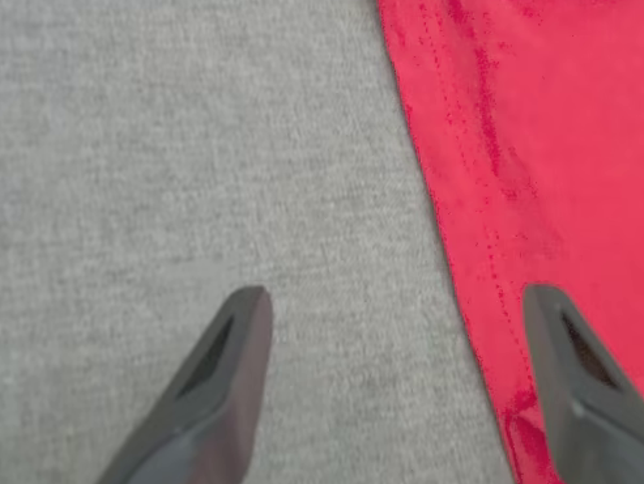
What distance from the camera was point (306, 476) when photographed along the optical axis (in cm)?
13.6

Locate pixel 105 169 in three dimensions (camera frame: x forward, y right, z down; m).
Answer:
(0.152, -0.048, -0.016)

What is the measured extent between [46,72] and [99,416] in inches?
3.19

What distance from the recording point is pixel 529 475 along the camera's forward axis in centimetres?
14.4

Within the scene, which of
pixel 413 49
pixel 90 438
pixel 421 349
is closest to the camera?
pixel 90 438

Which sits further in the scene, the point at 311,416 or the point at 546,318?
the point at 311,416

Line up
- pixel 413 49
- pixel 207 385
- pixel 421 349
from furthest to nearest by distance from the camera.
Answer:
pixel 413 49 > pixel 421 349 > pixel 207 385

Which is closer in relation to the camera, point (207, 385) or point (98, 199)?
point (207, 385)

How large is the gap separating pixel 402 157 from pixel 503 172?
0.094 feet

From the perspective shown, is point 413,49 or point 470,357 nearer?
point 470,357

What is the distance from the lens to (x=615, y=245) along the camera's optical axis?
0.172m

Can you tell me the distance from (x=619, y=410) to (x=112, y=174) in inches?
4.71

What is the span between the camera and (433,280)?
15.8 centimetres

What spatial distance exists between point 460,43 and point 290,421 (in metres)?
0.117

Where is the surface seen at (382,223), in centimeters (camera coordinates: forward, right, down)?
(16.1, 1.5, -0.5)

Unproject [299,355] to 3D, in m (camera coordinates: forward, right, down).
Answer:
(0.145, -0.005, 0.026)

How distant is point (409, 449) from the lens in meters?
0.142

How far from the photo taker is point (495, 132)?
17.5 centimetres

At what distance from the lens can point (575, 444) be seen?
7.6 centimetres

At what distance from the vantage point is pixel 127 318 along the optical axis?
0.461ft

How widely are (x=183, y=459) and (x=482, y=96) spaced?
0.453 ft

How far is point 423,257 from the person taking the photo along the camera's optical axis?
16.0 cm
